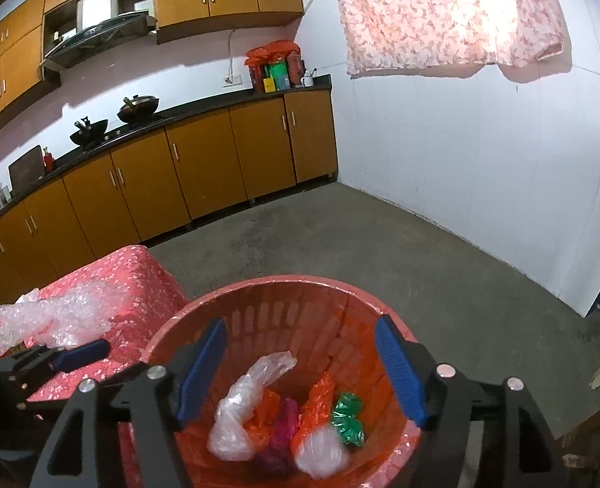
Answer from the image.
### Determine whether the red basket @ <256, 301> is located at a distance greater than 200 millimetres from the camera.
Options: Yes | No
Yes

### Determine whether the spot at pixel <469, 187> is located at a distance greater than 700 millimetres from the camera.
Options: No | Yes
Yes

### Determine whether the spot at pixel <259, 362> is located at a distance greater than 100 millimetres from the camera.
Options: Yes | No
Yes

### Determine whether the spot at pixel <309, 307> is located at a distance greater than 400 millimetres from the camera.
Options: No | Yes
No

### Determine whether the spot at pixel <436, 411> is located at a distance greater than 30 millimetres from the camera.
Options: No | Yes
Yes

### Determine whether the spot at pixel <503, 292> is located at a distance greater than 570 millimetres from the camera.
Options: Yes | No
Yes

